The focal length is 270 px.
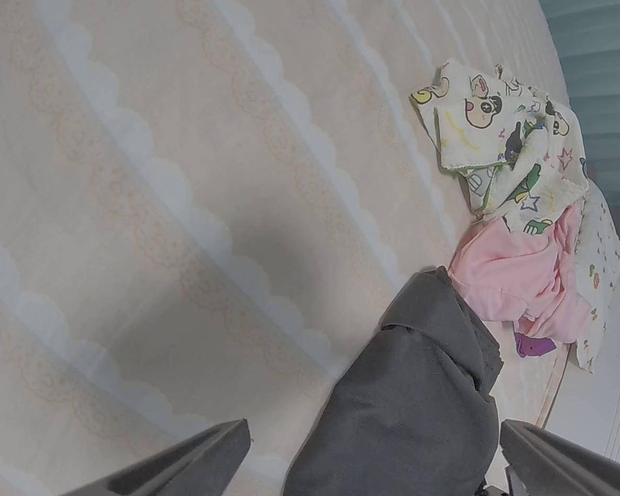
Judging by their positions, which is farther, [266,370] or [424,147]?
[424,147]

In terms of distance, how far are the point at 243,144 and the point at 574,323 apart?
400 millimetres

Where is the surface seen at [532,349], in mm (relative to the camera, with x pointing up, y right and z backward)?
(-162, 373, -340)

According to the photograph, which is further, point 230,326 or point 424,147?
point 424,147

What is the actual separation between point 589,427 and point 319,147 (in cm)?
103.9

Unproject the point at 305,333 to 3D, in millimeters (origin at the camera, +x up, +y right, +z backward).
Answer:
(-48, -4, -152)

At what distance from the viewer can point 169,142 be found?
0.384 feet

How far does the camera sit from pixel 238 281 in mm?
134

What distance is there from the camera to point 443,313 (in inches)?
6.62

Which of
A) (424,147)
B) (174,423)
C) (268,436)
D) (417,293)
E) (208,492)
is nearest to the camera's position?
(208,492)

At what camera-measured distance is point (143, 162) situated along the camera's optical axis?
0.112 m

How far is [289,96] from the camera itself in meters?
0.145

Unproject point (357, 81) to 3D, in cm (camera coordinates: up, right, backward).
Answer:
(11.0, 2.6, -16.8)

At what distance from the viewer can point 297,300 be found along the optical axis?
5.89 inches

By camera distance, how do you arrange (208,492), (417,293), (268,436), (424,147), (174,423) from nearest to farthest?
(208,492) → (174,423) → (268,436) → (417,293) → (424,147)

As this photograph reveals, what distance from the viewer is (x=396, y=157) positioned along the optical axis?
0.611ft

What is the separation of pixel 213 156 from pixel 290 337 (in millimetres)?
100

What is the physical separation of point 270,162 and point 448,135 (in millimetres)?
147

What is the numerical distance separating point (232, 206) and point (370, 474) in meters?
0.192

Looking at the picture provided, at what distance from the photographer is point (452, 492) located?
0.192 meters

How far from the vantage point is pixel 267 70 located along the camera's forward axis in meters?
0.138

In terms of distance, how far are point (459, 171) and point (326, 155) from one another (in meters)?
0.127

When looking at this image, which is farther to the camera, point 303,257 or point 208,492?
point 303,257
